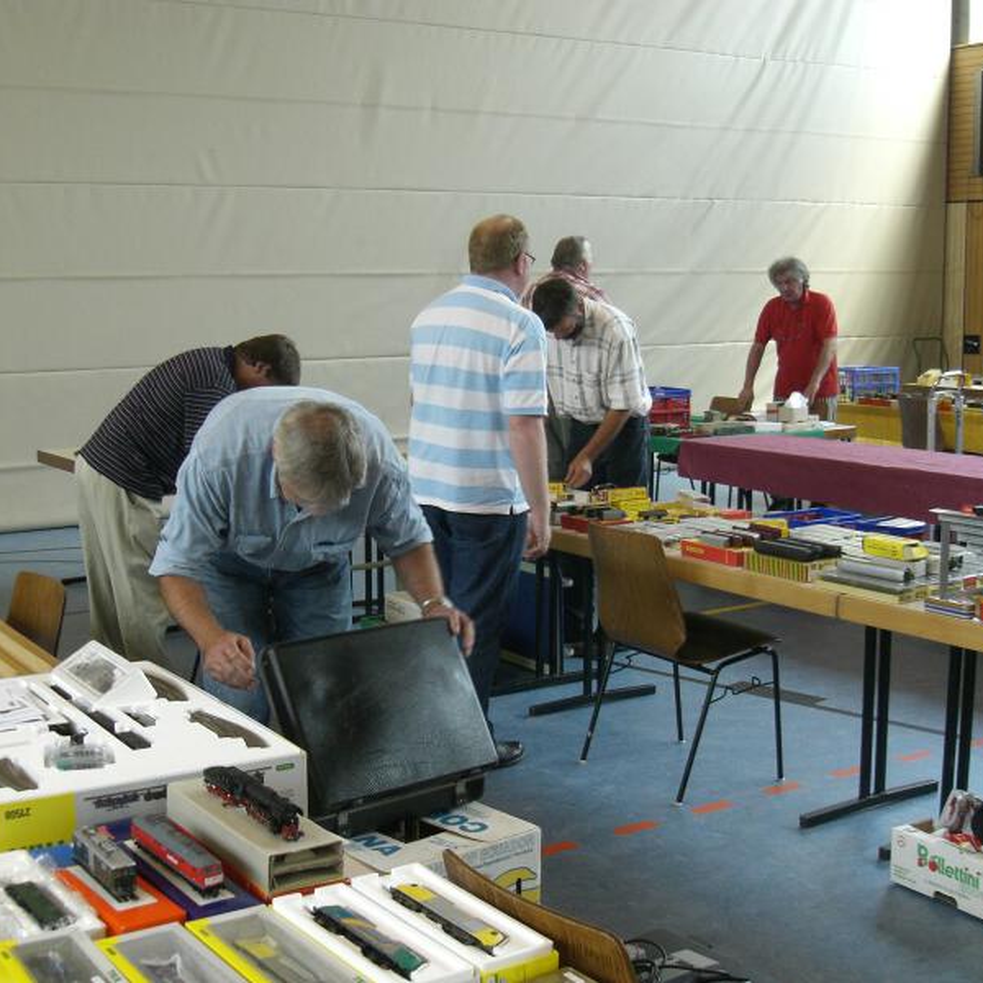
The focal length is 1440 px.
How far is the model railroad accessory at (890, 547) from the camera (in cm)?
390.0
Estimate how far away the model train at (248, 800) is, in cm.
197.1
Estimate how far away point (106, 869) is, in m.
1.84
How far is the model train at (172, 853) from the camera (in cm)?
184.7
